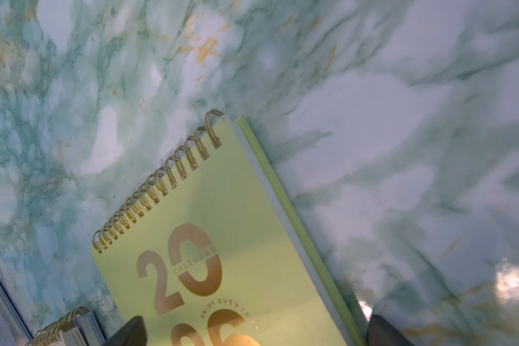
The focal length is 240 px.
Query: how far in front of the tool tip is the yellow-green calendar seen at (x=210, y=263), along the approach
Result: Roughly 0.033 m
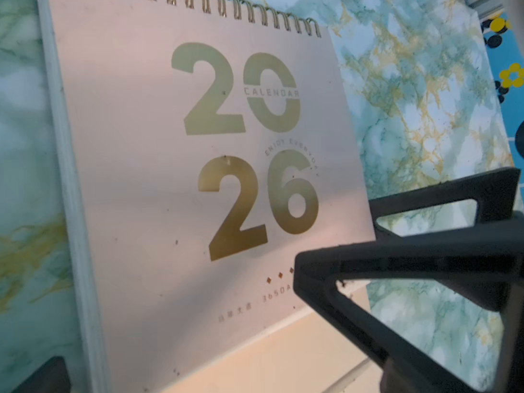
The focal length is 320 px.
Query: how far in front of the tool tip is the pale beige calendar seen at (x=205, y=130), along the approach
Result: Roughly 0.064 m
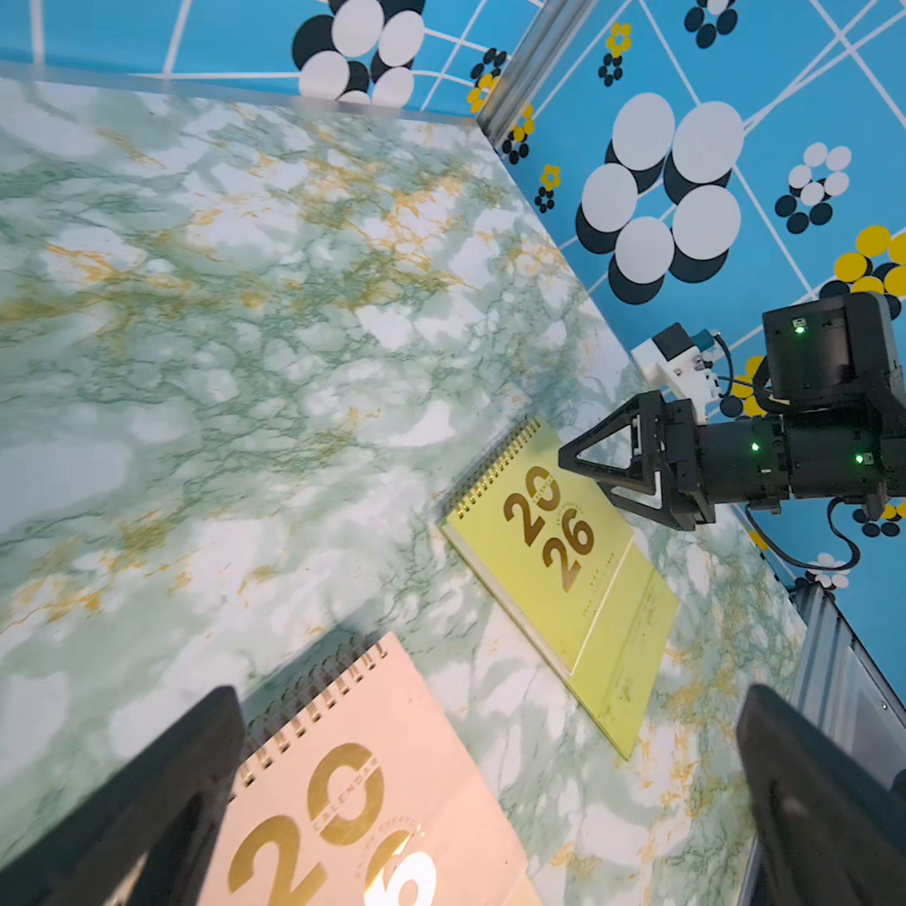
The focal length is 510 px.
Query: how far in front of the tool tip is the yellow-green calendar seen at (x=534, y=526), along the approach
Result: Roughly 0.260 m
